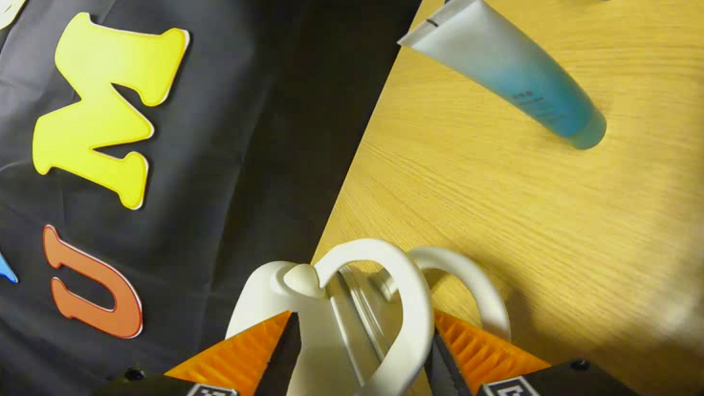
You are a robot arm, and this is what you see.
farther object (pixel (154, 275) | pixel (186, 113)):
Pixel (154, 275).
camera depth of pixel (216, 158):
0.43 m.
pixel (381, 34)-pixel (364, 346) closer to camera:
Pixel (364, 346).
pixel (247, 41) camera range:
0.37 m.
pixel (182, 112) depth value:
0.39 m.
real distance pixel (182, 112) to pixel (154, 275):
0.35 m.
